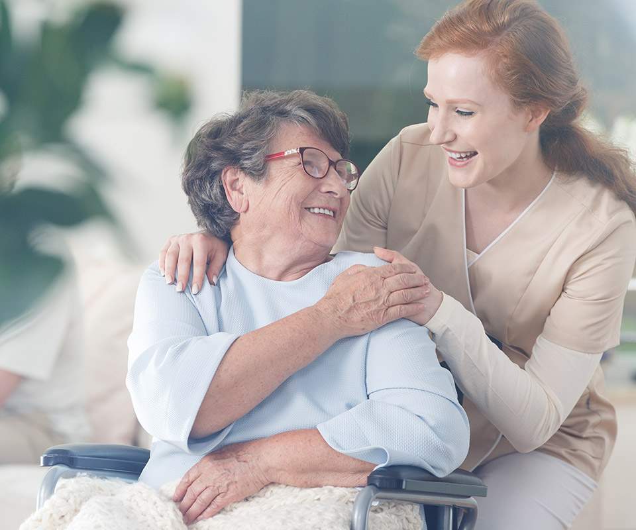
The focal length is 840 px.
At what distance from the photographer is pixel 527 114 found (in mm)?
1779

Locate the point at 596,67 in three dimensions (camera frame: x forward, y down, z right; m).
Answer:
(4.39, -1.03, 1.45)

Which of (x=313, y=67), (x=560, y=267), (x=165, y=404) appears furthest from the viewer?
(x=313, y=67)

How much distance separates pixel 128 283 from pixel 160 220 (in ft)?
5.18

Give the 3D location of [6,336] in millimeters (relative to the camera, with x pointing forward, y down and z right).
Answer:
(2721, 229, -1002)

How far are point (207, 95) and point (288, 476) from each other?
11.0 ft

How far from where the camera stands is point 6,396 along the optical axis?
272 cm

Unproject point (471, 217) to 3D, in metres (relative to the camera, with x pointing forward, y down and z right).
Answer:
(1.95, -0.11, 0.35)

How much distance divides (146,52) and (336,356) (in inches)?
131

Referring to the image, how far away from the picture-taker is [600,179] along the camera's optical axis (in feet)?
6.21

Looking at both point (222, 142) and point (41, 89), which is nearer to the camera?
point (222, 142)

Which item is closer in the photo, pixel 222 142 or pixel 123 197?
pixel 222 142

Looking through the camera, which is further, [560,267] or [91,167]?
[91,167]

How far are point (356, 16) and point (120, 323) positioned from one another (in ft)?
6.99

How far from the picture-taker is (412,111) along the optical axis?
4.24 m

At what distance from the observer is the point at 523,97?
1.73m

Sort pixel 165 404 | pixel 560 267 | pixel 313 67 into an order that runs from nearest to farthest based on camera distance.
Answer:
pixel 165 404, pixel 560 267, pixel 313 67

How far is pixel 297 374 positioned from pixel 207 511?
300 mm

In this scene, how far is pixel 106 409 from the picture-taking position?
296 centimetres

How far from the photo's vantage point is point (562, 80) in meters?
1.77

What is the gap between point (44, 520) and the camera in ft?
4.73

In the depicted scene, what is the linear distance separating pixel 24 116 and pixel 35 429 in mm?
2128

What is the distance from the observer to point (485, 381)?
1.69 meters
